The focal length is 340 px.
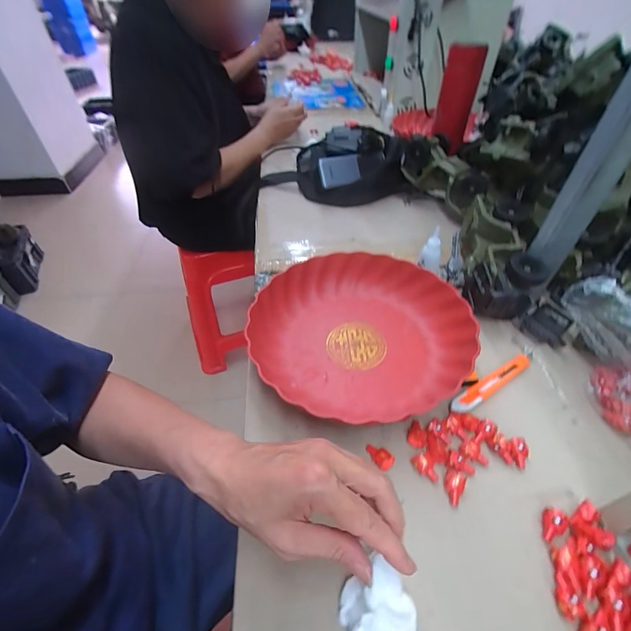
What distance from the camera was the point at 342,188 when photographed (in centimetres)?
62.8

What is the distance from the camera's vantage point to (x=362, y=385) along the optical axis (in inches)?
14.54

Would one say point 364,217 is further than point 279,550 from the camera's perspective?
Yes

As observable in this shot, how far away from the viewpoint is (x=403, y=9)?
0.77 metres

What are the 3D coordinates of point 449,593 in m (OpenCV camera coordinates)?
(0.099, 0.206, 0.251)

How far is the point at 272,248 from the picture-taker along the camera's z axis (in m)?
0.53

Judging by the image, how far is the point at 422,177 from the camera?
1.945 ft

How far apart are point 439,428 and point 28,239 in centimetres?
196.4

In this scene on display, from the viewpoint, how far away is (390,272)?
453mm

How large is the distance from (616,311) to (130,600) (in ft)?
1.78

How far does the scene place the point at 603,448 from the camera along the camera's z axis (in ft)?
1.06

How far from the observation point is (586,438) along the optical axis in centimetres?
33.0

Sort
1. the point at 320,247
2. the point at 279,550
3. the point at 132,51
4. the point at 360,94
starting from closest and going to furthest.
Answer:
the point at 279,550 → the point at 320,247 → the point at 132,51 → the point at 360,94

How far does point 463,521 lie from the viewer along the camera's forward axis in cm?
28.3

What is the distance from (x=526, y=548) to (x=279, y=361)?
0.28 metres

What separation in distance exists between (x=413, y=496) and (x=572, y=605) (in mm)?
119

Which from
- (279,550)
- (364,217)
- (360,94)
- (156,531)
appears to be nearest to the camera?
(279,550)

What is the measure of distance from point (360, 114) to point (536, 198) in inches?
27.69

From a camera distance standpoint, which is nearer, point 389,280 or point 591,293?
point 591,293

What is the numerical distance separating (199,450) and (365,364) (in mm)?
208

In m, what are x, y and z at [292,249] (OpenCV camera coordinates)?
(-0.036, -0.102, 0.525)

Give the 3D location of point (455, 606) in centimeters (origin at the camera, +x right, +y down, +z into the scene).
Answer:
(10.2, 21.1, 24.5)

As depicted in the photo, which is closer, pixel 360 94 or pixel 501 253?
pixel 501 253
